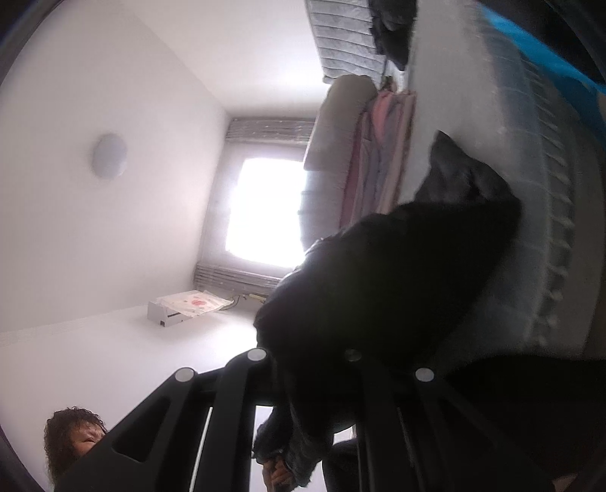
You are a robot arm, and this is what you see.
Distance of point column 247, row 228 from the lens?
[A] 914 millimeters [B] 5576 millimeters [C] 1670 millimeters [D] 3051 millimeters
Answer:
[D] 3051 millimeters
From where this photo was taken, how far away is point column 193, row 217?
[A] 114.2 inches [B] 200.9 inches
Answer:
[A] 114.2 inches
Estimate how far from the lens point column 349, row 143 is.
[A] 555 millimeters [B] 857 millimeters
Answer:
[B] 857 millimeters
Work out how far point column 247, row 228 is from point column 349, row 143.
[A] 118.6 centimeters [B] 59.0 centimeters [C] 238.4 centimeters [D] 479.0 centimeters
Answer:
[C] 238.4 centimeters
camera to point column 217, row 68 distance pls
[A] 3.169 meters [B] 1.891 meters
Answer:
[B] 1.891 meters
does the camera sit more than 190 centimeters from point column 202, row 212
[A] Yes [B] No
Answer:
[A] Yes
